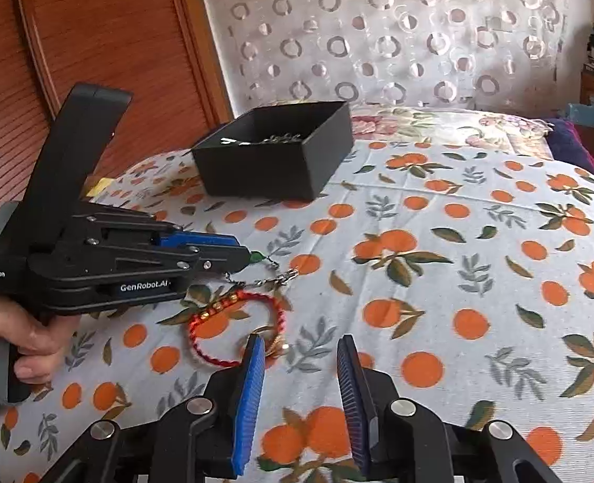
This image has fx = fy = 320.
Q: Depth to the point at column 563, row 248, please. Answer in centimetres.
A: 18.0 centimetres.
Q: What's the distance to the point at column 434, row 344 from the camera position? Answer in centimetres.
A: 15.3 centimetres.
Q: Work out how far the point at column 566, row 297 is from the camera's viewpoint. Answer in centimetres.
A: 14.9 centimetres.
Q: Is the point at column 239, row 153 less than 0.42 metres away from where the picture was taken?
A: Yes.
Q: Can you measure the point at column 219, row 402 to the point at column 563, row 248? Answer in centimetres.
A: 24.3 centimetres.
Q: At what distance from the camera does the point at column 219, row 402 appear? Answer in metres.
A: 0.080 metres.
